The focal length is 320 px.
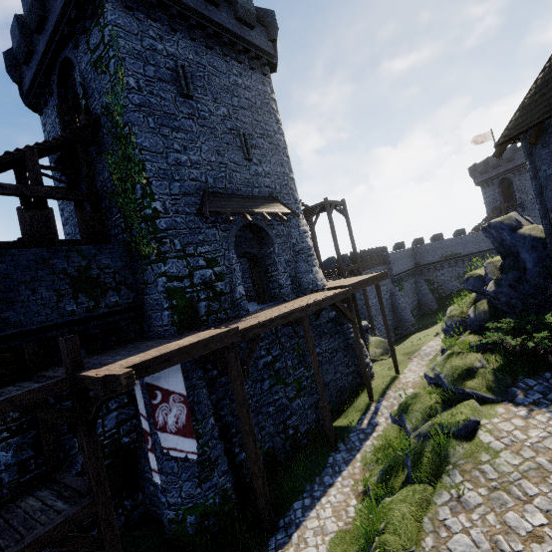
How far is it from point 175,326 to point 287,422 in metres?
6.28

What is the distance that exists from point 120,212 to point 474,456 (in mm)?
14391

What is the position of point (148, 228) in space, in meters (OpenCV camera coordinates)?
(-4.81, -1.81, 12.13)

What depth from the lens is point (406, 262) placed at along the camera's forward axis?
38.9 metres

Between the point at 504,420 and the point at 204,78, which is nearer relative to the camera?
the point at 504,420

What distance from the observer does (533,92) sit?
1093cm

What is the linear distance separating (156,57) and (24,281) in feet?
33.6

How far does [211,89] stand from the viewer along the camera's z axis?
49.9 ft

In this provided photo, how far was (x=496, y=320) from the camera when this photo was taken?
40.1ft

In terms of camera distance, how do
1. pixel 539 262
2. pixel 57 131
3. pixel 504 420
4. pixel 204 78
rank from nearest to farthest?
pixel 504 420
pixel 539 262
pixel 204 78
pixel 57 131

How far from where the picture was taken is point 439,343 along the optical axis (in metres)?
21.5

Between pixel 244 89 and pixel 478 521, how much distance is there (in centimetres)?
1921

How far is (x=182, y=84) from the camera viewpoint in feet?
45.0

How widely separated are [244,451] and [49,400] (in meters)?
6.81

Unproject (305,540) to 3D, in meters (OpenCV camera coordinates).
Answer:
(0.81, 7.19, 8.98)

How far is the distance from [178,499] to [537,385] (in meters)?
11.1

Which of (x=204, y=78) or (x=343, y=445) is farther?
(x=204, y=78)

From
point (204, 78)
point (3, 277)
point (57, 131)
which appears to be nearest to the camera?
point (3, 277)

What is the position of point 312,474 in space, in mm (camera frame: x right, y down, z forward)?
(1320, 7143, 11779)

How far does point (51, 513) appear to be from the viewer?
8159 mm

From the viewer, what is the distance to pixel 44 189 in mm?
12350

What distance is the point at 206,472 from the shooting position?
10367 mm

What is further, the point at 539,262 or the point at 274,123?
the point at 274,123
